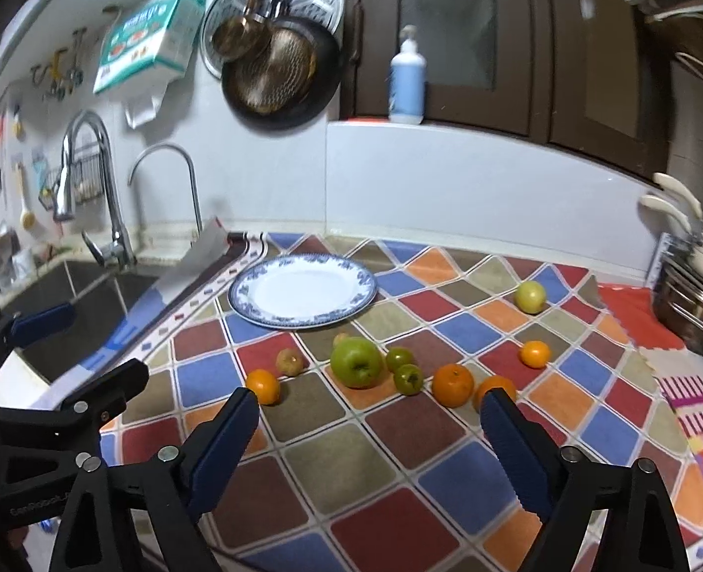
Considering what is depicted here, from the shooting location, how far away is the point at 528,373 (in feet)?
0.97

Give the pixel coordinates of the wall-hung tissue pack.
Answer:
(150, 36)

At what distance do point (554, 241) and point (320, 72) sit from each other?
0.51 metres

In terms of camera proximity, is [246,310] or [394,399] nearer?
[394,399]

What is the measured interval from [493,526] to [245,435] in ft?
0.65

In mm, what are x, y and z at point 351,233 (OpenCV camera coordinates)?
(-1, -97, 557)

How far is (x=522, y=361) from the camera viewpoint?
1.032 ft

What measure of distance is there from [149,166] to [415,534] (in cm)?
81.3

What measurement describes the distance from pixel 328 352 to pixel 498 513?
241mm

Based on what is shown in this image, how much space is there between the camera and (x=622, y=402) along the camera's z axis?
23.4 centimetres

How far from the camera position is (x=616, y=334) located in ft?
1.13

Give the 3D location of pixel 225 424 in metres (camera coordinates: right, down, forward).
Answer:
(-0.040, 0.042, 0.082)

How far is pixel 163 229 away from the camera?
63.7 cm

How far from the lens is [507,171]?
1.475ft

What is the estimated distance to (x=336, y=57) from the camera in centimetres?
40.3

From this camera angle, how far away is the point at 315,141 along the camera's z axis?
49.4 cm

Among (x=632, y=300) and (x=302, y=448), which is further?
(x=632, y=300)

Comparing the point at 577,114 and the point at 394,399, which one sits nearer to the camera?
the point at 394,399
